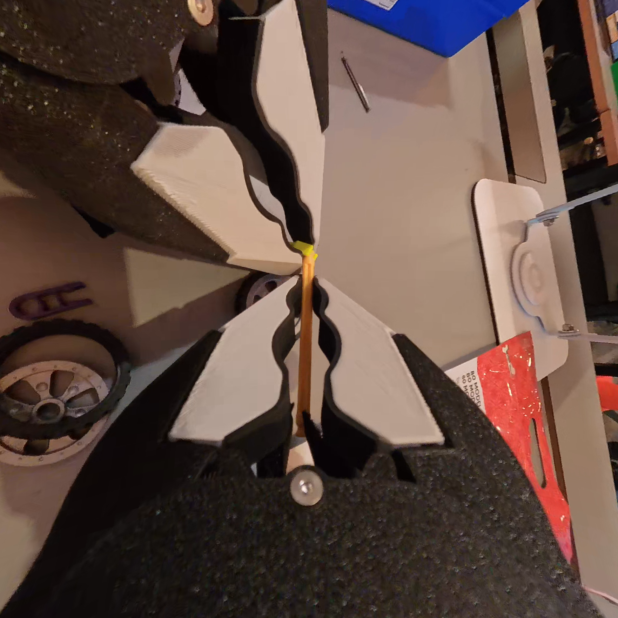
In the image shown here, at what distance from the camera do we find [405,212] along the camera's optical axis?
0.237 meters

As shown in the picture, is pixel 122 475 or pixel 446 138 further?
pixel 446 138

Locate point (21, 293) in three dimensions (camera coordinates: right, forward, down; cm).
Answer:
(-11.4, 11.2, -0.6)

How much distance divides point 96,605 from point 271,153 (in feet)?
0.390

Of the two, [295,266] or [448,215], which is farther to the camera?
[448,215]

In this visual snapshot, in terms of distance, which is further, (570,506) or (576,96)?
(576,96)

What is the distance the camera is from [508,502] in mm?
54

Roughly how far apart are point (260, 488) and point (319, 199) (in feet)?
0.359

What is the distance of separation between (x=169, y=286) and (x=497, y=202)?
0.342 metres

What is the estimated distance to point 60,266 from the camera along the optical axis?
0.391 feet

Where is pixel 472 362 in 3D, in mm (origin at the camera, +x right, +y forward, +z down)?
(147, 255, 48)

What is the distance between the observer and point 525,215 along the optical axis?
13.57 inches

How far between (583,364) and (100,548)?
555mm

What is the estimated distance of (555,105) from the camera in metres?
1.552

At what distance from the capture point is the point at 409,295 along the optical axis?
0.230 metres

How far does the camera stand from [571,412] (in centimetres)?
36.7

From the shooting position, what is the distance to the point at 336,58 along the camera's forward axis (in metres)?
0.211
